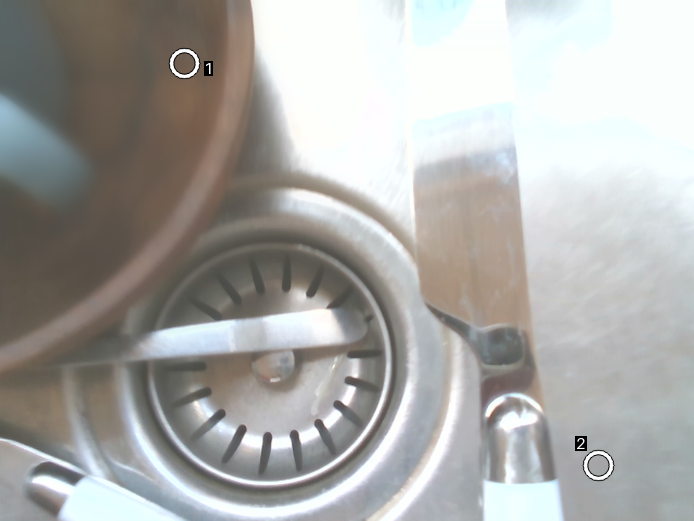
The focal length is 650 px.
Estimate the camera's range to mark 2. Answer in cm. 19.8 cm.
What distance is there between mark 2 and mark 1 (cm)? 17.1 cm.
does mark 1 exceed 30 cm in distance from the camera Nope.
